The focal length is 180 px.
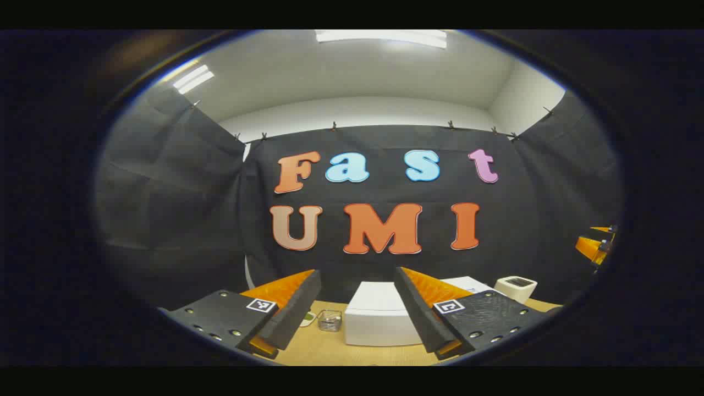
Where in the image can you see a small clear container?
(329, 320)

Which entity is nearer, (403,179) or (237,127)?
(403,179)

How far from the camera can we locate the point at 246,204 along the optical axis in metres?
0.858

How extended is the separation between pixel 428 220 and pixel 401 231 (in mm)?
131

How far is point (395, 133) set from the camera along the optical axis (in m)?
0.795

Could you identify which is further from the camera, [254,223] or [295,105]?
[295,105]

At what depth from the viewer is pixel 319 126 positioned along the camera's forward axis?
134.2cm

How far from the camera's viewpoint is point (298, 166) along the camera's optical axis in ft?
2.732

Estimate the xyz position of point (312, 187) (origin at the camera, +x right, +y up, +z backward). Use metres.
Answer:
(-0.188, 0.073, -0.802)

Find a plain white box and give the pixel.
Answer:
(379, 319)

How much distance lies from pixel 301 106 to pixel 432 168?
53.18 inches

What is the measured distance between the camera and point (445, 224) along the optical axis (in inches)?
26.94

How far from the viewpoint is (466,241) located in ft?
2.150

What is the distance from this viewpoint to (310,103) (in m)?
1.377

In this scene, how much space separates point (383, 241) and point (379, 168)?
0.366 metres

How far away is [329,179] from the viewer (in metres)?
0.792

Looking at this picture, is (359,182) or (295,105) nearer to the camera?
(359,182)

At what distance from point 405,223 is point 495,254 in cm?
49.2

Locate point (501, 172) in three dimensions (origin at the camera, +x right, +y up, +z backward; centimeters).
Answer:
(78.8, 16.9, -67.3)
